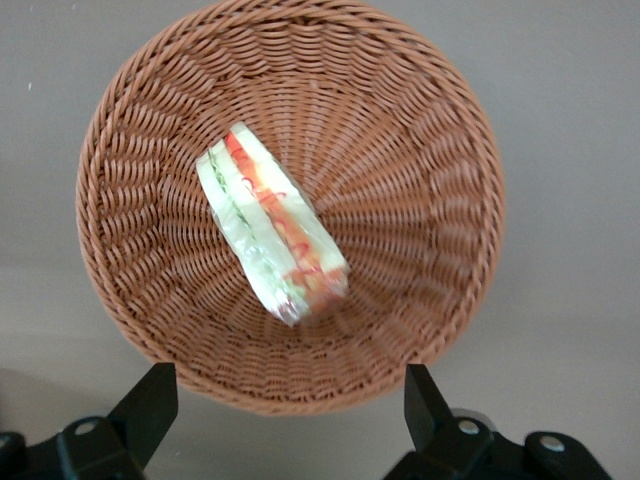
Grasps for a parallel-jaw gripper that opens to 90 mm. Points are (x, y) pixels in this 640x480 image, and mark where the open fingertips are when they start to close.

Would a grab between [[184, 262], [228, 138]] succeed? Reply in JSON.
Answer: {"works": false, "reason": "slips"}

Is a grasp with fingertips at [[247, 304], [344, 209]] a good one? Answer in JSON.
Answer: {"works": true}

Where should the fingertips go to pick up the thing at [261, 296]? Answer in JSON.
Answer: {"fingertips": [[244, 299], [332, 201]]}

